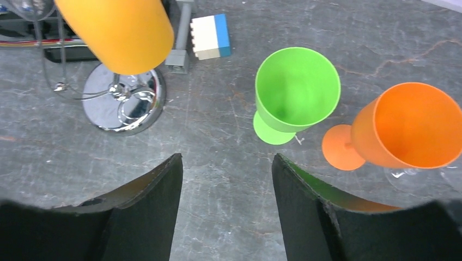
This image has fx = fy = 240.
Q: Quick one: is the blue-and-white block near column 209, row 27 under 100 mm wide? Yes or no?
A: yes
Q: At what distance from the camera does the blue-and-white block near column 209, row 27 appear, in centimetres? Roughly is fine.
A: 40 cm
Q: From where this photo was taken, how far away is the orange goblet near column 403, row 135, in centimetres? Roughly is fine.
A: 28 cm
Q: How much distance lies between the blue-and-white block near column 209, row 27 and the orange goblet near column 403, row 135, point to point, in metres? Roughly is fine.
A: 0.33 m
